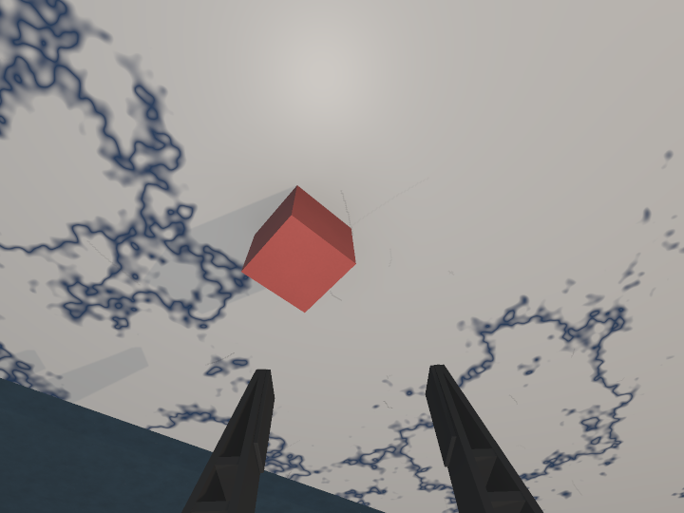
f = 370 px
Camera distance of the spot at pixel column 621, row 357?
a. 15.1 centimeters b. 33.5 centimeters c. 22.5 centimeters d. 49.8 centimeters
c
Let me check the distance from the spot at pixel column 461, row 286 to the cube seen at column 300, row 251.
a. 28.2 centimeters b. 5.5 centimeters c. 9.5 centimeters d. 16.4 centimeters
c
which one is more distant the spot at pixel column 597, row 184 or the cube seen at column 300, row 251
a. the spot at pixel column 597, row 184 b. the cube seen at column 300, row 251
a
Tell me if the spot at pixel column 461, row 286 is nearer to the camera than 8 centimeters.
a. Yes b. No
b
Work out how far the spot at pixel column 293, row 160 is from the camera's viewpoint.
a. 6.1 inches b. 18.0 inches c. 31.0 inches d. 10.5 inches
a
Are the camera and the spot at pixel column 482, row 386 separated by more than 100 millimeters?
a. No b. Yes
b
